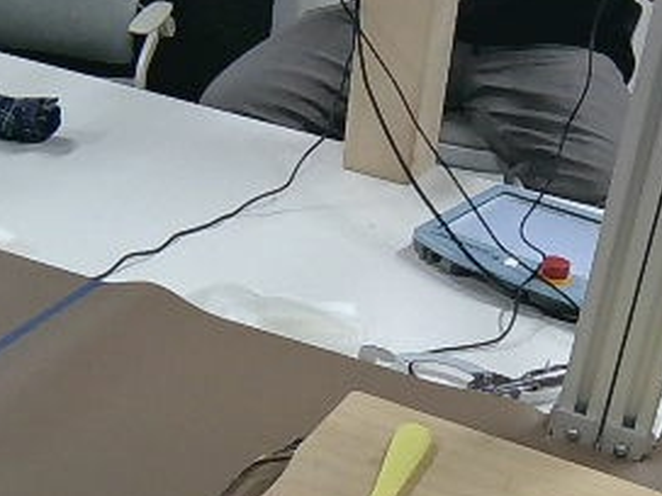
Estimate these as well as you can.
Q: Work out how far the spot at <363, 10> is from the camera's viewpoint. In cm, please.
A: The camera is 137.1 centimeters from the spot at <363, 10>.
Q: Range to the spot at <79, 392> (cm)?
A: Roughly 73.8 centimeters from the viewpoint.
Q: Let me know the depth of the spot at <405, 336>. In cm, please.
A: I'd estimate 106.4 centimeters.
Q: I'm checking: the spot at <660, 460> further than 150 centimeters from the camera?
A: nope
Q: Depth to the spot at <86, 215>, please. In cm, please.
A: Close to 124.0 centimeters.
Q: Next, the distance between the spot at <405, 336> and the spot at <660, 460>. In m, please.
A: About 0.388 meters.
